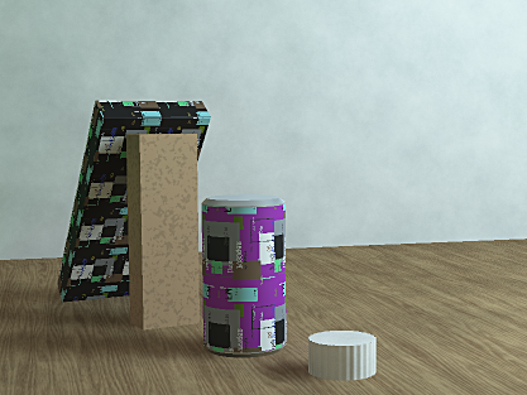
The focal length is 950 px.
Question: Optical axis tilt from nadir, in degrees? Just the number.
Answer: 85

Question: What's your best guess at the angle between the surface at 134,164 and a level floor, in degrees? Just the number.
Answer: 90

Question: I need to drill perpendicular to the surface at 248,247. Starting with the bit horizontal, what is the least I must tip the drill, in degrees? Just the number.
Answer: 0

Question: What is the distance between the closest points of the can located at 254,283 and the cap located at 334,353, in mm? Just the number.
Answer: 45

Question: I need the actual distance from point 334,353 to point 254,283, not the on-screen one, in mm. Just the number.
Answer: 94

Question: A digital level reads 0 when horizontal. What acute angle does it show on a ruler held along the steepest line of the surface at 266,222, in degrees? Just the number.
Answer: 90

